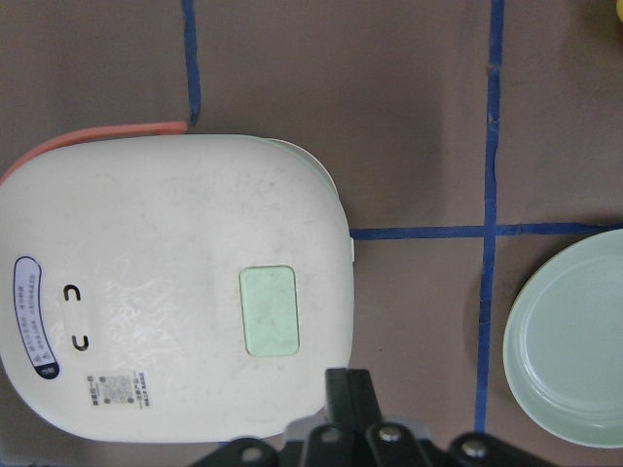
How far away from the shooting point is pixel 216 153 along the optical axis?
8.07 inches

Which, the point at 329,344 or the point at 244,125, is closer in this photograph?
the point at 329,344

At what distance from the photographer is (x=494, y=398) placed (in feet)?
1.371

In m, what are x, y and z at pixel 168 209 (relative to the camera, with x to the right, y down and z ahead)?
(-0.067, -0.009, 0.202)

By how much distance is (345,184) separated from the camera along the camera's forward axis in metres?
0.383

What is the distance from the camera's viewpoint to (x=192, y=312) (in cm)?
21.1

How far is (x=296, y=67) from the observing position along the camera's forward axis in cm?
36.4

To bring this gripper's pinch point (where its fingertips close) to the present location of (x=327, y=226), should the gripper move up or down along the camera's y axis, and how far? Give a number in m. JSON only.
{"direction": "up", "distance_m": 0.062}

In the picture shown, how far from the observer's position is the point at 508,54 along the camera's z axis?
35.5cm

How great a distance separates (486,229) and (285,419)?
9.67 inches

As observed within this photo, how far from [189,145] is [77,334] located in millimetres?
105

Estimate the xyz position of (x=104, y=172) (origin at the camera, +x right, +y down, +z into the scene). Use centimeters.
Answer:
(-9.6, -2.6, 20.3)

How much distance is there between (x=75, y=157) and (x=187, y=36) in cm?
19.8

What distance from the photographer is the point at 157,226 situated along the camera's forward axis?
0.204 meters

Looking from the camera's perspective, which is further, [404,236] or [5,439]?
[5,439]

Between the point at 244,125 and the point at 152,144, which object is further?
the point at 244,125

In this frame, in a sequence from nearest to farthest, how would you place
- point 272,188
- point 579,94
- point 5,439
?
1. point 272,188
2. point 579,94
3. point 5,439

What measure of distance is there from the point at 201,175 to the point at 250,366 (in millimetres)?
93

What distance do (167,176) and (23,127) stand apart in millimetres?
268

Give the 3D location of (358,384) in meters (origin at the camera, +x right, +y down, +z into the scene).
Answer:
(0.013, 0.050, 0.145)

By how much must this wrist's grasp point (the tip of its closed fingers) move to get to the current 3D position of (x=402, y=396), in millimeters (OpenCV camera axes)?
(69, 96, 262)

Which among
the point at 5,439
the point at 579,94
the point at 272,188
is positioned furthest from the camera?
the point at 5,439

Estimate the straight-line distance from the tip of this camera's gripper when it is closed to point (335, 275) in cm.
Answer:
6.6

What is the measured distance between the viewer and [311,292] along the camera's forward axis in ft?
0.690

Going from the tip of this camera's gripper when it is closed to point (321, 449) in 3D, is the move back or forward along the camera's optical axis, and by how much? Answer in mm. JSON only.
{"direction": "back", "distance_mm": 51}

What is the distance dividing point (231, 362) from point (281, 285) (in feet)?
0.152

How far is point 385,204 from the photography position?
38.4 centimetres
